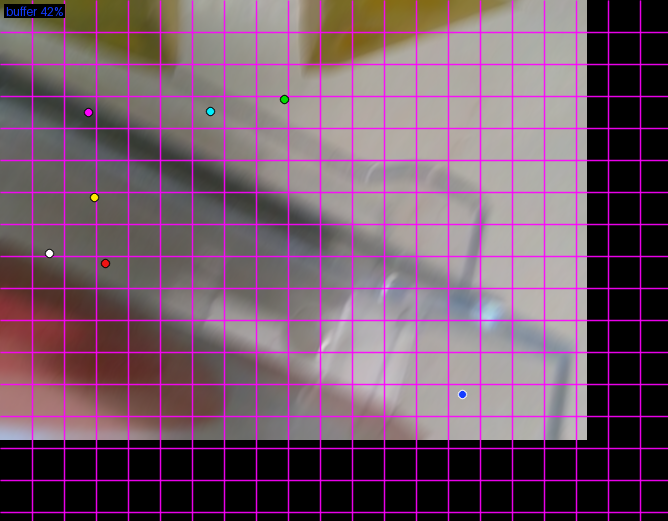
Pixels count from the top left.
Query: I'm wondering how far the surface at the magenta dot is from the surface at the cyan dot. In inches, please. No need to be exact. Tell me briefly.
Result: 1 in or so.
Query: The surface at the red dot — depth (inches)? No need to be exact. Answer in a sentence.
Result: The surface at the red dot sits about 4 in away.
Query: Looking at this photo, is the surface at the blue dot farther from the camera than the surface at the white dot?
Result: yep
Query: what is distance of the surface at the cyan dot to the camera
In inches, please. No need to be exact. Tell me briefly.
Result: Maybe 4 in.
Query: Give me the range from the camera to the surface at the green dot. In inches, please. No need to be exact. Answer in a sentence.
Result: The depth is 5 in.
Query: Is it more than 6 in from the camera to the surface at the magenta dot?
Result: nope
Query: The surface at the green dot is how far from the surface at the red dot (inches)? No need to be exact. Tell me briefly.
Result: Roughly 2 in.
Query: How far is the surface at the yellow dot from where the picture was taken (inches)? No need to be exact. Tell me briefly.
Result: Around 4 in.
